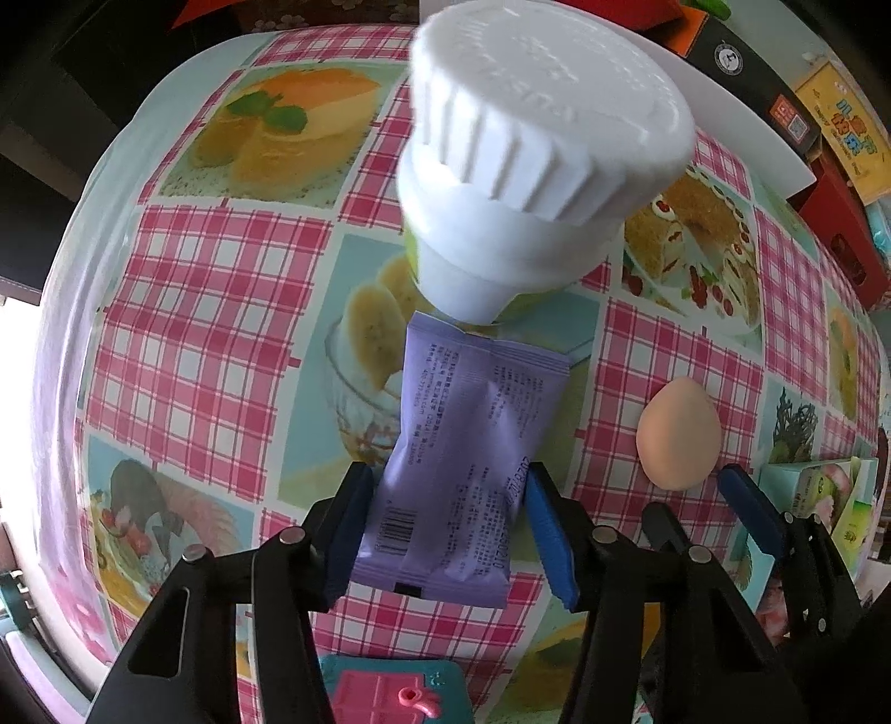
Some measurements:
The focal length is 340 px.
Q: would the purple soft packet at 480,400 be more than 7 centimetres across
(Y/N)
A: N
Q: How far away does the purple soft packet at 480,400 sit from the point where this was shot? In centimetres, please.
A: Its depth is about 9.7 centimetres.
